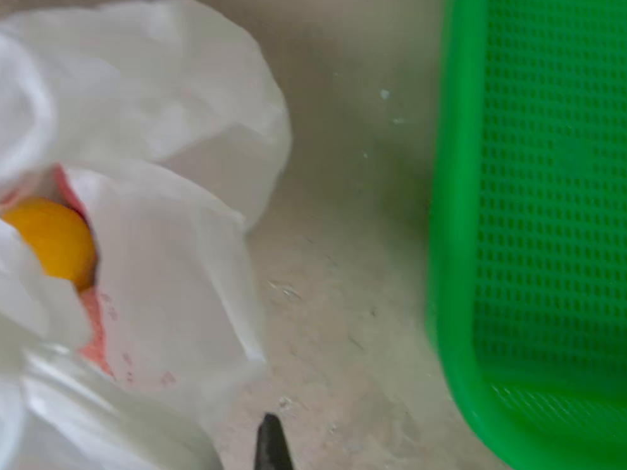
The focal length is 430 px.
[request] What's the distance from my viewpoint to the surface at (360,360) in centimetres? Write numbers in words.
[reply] thirty-two centimetres
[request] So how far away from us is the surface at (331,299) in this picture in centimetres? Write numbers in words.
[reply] thirty-two centimetres
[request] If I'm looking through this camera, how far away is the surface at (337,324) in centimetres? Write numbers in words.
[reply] thirty-two centimetres
